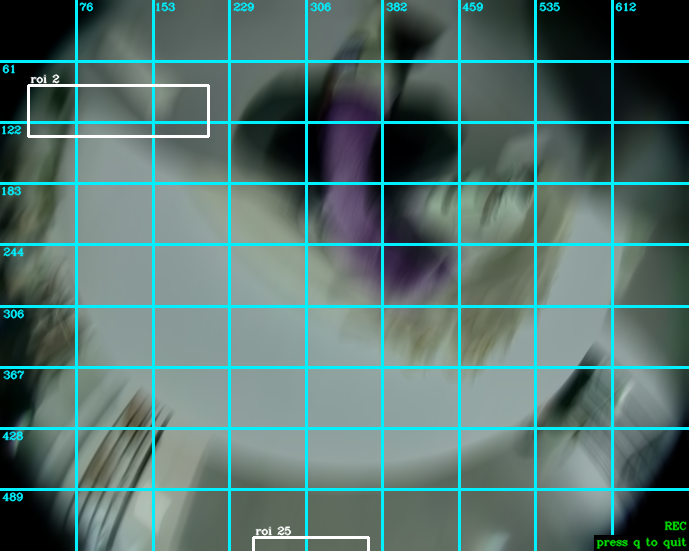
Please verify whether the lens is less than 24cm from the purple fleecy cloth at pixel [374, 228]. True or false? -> True.
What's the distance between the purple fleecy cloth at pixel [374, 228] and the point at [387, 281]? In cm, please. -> 3.4cm.
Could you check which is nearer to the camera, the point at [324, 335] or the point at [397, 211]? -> The point at [397, 211].
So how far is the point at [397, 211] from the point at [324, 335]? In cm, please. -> 11.8cm.
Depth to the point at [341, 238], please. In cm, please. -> 9.8cm.
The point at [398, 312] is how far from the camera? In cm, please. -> 12.4cm.
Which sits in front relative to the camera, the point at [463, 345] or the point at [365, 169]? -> The point at [365, 169].
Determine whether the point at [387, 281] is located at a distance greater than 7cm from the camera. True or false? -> True.
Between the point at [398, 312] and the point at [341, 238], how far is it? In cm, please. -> 7.3cm.
